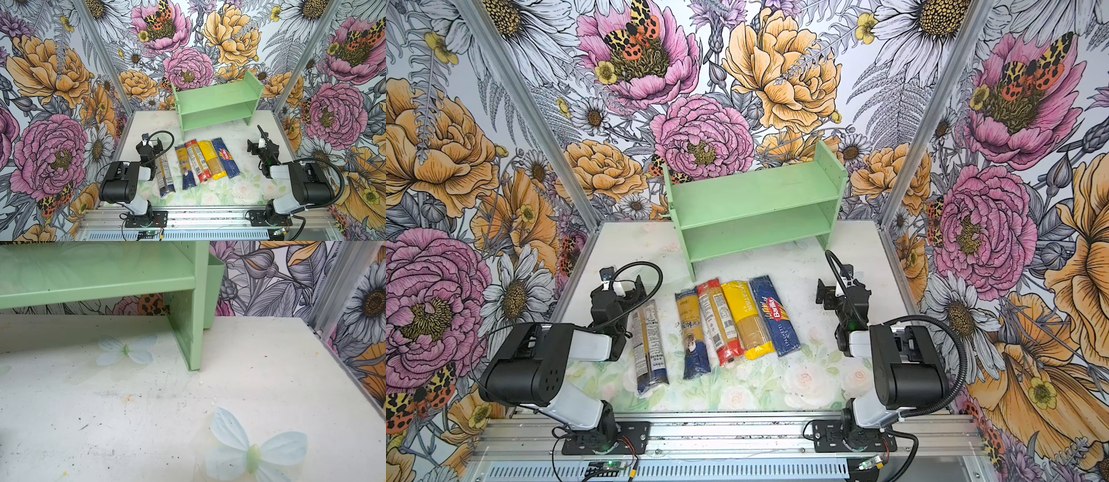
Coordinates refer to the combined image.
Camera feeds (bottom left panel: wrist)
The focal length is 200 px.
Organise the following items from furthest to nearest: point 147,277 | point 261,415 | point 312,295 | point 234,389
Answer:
point 312,295 → point 234,389 → point 261,415 → point 147,277

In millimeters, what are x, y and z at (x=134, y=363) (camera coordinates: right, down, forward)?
(-91, 4, 307)

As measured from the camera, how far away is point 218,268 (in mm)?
317

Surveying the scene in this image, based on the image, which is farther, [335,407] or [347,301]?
[347,301]

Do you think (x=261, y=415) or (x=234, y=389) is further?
(x=234, y=389)

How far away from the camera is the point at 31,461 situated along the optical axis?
18.5cm

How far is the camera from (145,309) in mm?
442

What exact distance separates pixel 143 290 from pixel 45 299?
0.088m

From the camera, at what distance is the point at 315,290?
1.449 feet

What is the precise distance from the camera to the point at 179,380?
0.932 feet

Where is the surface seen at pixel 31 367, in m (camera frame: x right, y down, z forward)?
(-0.244, 0.009, 0.289)

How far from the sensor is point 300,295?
1.460 ft

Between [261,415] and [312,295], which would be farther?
[312,295]

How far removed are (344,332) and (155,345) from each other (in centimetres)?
35.9

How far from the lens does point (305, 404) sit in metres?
0.266

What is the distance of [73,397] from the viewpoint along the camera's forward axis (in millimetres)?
251

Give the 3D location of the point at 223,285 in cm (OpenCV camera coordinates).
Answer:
(5.7, -13.8, 42.5)

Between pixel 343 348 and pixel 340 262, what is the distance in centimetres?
14.4

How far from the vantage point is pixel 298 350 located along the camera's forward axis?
13.84 inches

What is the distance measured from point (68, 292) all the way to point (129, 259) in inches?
3.85

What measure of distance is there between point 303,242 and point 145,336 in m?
0.316

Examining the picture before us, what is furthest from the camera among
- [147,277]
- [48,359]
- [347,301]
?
[347,301]

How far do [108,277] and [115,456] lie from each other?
0.171m
